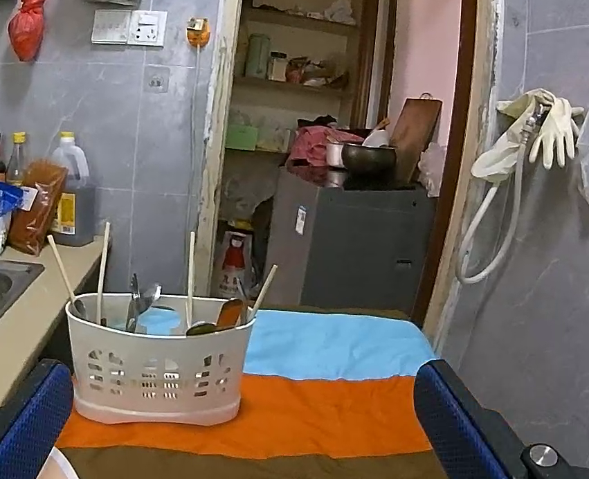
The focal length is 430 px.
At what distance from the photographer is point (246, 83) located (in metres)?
2.20

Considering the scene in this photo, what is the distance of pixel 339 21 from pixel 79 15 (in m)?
1.66

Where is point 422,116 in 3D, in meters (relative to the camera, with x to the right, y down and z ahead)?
(0.537, -0.501, 1.649)

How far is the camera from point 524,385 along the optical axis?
968 millimetres

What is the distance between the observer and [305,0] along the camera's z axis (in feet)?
6.99

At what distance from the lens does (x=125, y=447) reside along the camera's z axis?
0.35 metres

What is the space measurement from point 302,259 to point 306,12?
1433 mm

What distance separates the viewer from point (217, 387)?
41.7 centimetres

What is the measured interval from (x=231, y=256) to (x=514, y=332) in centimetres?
135.1

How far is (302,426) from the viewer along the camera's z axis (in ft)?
1.47

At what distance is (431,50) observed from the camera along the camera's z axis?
164.4 centimetres

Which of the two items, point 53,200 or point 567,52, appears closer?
point 53,200

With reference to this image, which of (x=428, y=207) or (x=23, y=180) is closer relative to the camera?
(x=23, y=180)

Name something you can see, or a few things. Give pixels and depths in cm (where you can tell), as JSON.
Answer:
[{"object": "hose", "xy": [522, 150]}, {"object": "doorway", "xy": [348, 70], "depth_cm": 228.5}, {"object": "white slotted utensil holder", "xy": [160, 367], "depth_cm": 37.7}]

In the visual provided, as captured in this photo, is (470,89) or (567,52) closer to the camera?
(567,52)

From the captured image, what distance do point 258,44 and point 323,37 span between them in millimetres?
395

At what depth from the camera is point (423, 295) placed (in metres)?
1.32

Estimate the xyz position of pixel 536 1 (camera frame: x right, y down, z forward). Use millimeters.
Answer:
(729, -681, 944)
